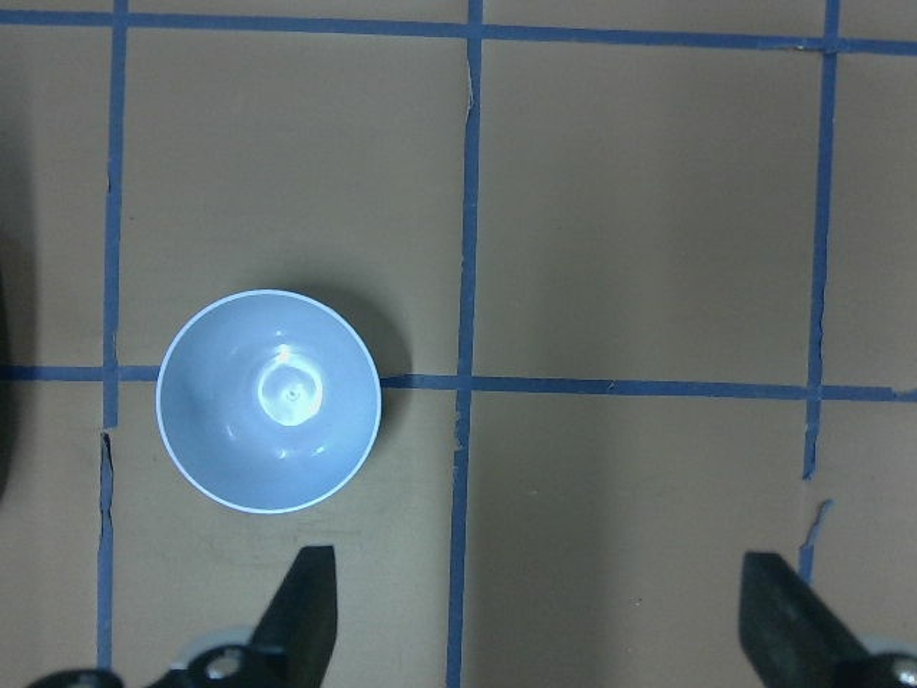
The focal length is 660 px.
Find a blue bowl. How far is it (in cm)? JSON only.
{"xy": [268, 397], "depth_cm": 45.1}
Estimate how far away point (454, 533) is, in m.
0.460
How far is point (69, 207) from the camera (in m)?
0.454
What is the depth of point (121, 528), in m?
0.460
